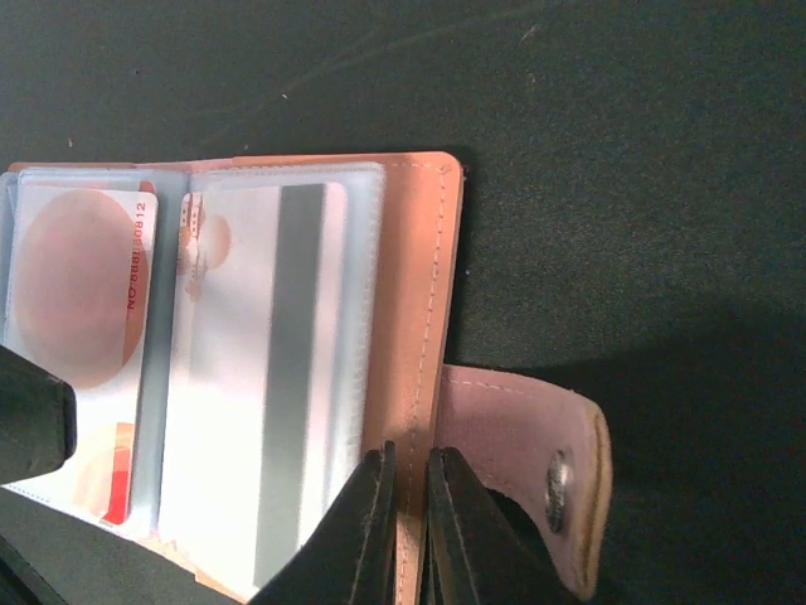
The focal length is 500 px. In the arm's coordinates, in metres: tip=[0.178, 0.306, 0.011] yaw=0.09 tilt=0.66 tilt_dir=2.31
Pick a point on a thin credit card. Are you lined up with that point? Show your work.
Thin credit card: pixel (82, 242)
Going straight down, the gripper lands at: (412, 475)
Gap right in the image ≈ -0.091 m
Gap up in the image ≈ 0.051 m
Image right, in the arm's axes = (cos(yaw), sin(yaw)) = (cos(0.09), sin(0.09)) = (0.996, 0.090)
Image up, in the arm's axes = (-sin(yaw), cos(yaw)) = (-0.090, 0.996)
Move = gap right × image right + gap up × image up = -0.091 × (0.996, 0.090) + 0.051 × (-0.090, 0.996) = (-0.095, 0.043) m
New position = tip + move = (0.178, 0.306) + (-0.095, 0.043) = (0.083, 0.349) m
Length of the move = √((-0.095)² + 0.043²) = 0.104 m
Lined up (within 0.02 m)? 0.104 ≥ 0.02, so no
